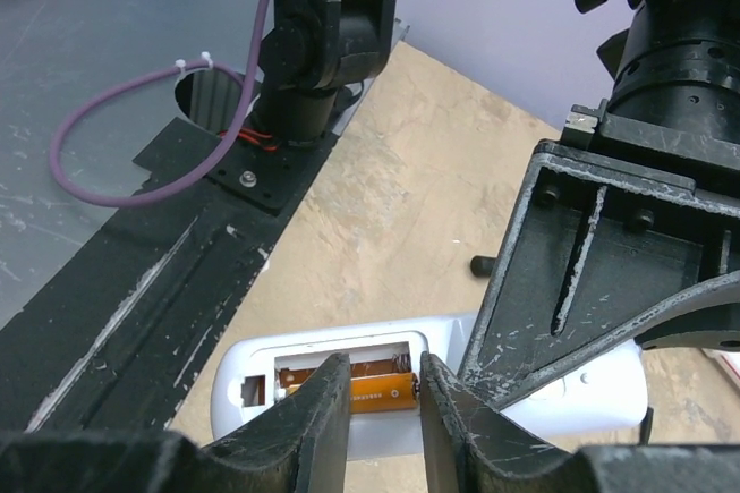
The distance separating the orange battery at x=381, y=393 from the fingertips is 1.0 centimeters.
